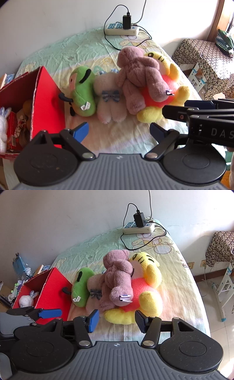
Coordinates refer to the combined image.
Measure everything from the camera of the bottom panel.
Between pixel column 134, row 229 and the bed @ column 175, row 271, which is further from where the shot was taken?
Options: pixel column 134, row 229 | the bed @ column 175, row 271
pixel column 134, row 229
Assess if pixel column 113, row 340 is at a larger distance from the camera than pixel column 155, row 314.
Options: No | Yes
Yes
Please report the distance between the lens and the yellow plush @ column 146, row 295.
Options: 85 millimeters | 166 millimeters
166 millimeters
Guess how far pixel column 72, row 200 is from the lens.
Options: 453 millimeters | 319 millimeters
453 millimeters
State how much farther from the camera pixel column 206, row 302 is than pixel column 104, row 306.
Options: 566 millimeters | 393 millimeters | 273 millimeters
566 millimeters
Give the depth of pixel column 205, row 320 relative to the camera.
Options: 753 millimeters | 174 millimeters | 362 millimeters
174 millimeters
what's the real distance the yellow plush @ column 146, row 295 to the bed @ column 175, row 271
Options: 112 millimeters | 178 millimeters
178 millimeters
